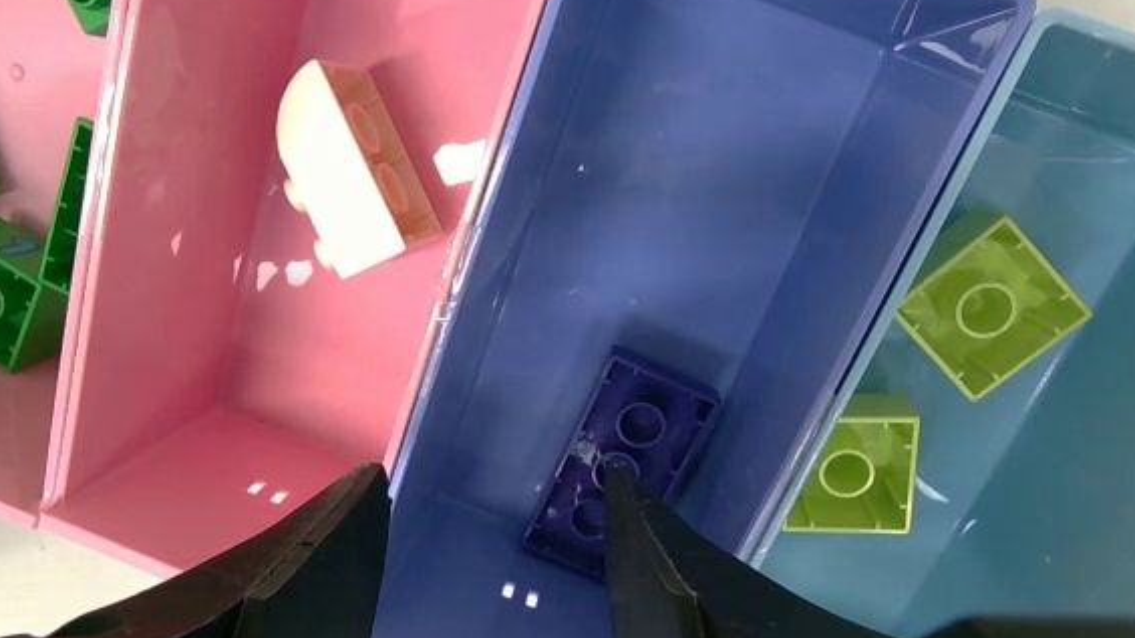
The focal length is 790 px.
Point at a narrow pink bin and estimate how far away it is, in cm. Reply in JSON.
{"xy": [204, 449], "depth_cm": 22.1}
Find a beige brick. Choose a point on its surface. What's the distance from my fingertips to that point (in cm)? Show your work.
Where the fingertips would meet: pixel (491, 484), depth ≈ 14.9 cm
Beige brick: pixel (355, 168), depth ≈ 18.2 cm
Forward = object depth - fingertip depth = 18.2 - 14.9 = 3.3 cm
Right of the fingertips ≈ -3.3 cm
Down from the fingertips ≈ -6.9 cm
Straight-line distance = √(forward² + right² + down²) = √(3.3² + (-3.3)² + (-6.9)²) = 8.3 cm
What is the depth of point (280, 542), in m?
0.104
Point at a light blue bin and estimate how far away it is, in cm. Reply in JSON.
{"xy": [1069, 107], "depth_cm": 17.4}
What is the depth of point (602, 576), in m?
0.227
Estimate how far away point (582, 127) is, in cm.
20.3
